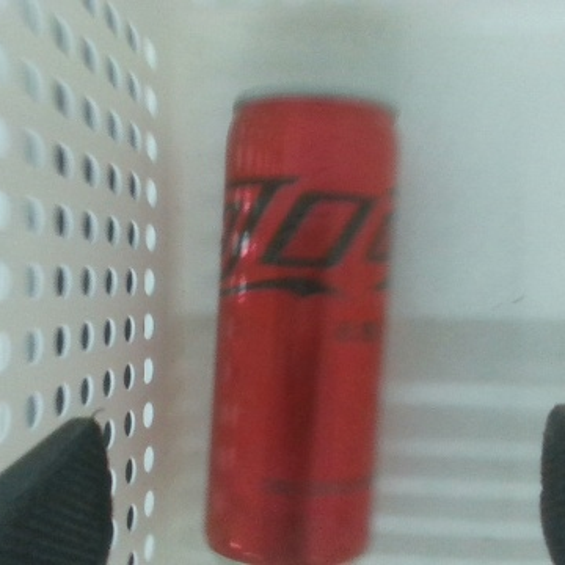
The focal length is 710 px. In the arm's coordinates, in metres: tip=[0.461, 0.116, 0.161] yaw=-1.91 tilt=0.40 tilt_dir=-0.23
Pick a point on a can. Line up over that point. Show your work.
Can: at (305, 316)
Where the gripper would land: (337, 382)
Error right in the image: about -0.008 m
Error up in the image: about 0.020 m
Image right, in the arm's axes = (cos(yaw), sin(yaw)) = (cos(-1.91), sin(-1.91)) = (-0.333, -0.943)
Image up, in the arm's axes = (-sin(yaw), cos(yaw)) = (0.943, -0.333)
Move = error right * image right + error up * image up = -0.008 * (-0.333, -0.943) + 0.020 * (0.943, -0.333) = (0.022, 0.001) m
New position = tip + move = (0.461, 0.116) + (0.022, 0.001) = (0.483, 0.117) m
Distance to move = sqrt(0.022^2 + 0.001^2) = 0.022 m
Lined up before moving (within 0.02 m)? 0.022 >= 0.02, so no
